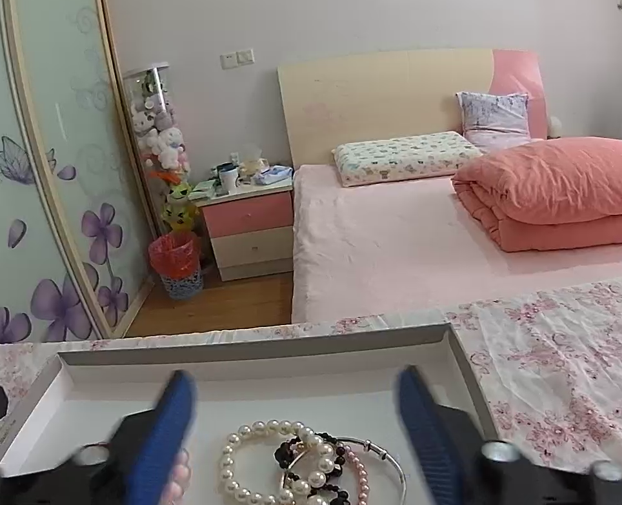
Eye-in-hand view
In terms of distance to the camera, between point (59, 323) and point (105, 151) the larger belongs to point (105, 151).
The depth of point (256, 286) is 1.95 metres.
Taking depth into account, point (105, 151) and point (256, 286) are 1.04 metres apart.
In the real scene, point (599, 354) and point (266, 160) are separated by 2.05 metres, point to point.
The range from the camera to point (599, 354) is 0.24 metres.
